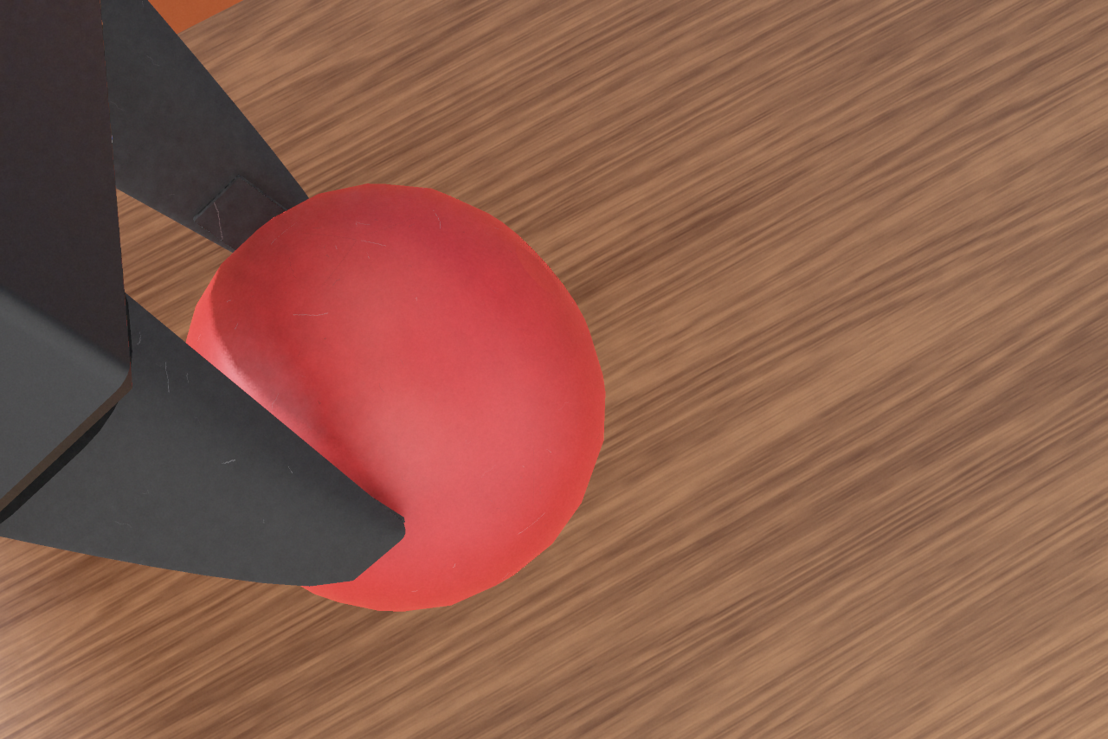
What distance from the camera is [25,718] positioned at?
1.17 meters

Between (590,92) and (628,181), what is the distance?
71mm

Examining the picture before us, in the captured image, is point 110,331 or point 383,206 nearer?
point 110,331

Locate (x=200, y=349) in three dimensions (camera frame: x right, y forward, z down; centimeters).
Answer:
(-5.8, 31.3, -0.3)

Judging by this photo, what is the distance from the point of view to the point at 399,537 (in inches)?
11.63

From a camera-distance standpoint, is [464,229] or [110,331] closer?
[110,331]

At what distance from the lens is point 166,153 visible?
337 millimetres

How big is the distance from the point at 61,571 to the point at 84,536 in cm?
98.1

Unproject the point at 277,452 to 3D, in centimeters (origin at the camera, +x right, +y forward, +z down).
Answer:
(-3.9, 26.7, 1.2)

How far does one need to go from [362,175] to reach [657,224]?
7.88 inches

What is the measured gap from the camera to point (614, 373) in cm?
122.8

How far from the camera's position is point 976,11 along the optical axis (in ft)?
4.28

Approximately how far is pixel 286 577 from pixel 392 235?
60mm

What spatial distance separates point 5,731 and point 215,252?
1.092 ft

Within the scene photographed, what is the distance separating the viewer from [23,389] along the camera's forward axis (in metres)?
0.22

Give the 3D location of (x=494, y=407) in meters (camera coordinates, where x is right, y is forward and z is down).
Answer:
(-0.009, 0.301, 0.006)

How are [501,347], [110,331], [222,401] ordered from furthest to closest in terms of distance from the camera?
[501,347] → [222,401] → [110,331]

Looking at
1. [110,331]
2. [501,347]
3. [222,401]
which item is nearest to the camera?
[110,331]

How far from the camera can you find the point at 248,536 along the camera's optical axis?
0.27 meters

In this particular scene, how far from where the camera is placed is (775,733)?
1.15 metres

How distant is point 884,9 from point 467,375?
1.06 metres

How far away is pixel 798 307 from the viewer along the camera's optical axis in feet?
4.06
